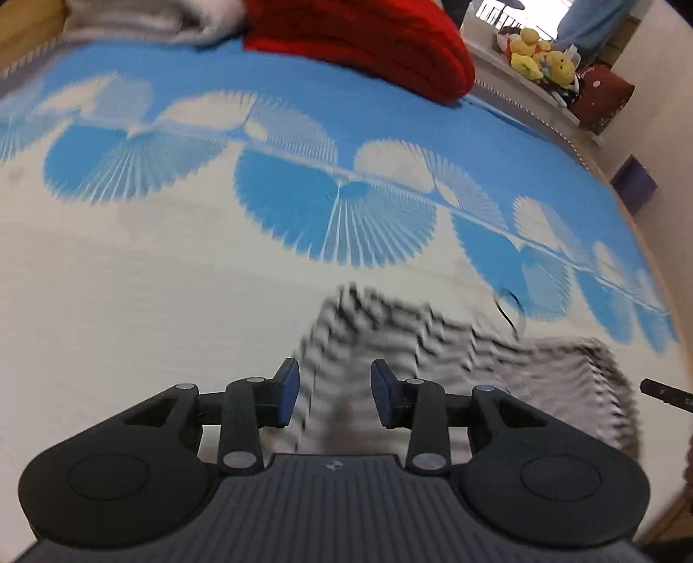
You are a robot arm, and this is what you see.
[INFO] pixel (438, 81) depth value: 62.4 cm
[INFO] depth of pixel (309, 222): 32.4 cm
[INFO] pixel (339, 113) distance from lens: 47.9 cm
